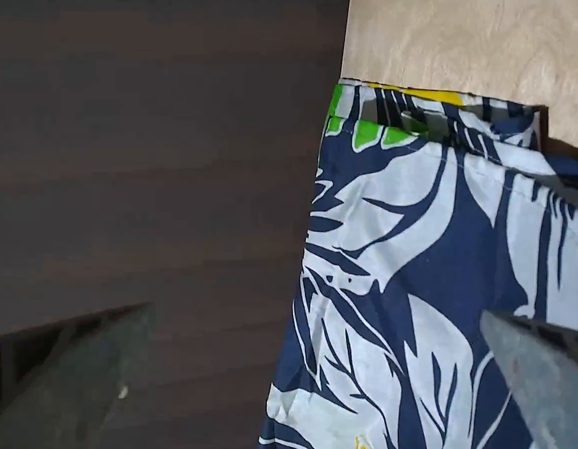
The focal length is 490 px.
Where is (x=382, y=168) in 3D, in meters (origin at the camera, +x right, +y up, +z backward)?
(0.049, 0.028, -0.252)

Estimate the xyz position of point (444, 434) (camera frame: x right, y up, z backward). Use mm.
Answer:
(75, -103, -234)

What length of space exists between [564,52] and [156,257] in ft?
3.21

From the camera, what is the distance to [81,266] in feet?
3.30

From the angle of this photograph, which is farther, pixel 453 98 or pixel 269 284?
pixel 269 284

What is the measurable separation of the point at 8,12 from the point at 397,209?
0.71 metres

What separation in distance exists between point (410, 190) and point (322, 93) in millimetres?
734

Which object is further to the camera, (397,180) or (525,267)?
(397,180)

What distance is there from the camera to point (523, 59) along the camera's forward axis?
0.18m

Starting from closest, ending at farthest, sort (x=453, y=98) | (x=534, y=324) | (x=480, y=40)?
(x=534, y=324) < (x=480, y=40) < (x=453, y=98)

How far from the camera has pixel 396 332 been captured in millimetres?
258

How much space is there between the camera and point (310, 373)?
33.1 centimetres

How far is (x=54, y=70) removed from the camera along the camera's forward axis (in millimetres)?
752

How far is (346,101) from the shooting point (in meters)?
0.33

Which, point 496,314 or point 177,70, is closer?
point 496,314

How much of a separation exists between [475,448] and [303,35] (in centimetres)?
78.2

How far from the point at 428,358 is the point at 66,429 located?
192 millimetres

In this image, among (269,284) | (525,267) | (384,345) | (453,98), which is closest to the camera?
(525,267)

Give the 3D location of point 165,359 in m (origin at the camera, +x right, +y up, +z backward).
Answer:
(-0.313, -0.342, -1.253)

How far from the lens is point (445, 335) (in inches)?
9.09

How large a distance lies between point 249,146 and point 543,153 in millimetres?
815

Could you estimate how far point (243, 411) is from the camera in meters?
1.49

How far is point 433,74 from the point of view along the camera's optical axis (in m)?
0.24
